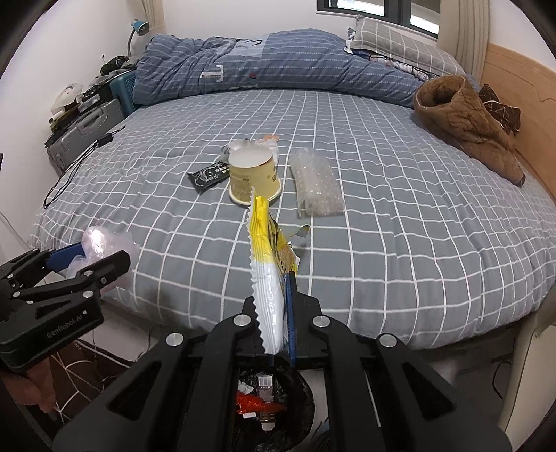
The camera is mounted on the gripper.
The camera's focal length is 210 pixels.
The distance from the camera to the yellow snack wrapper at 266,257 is 87 mm.
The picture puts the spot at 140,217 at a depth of 303 mm.
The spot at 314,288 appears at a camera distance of 231 mm.
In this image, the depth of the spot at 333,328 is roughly 71 mm.
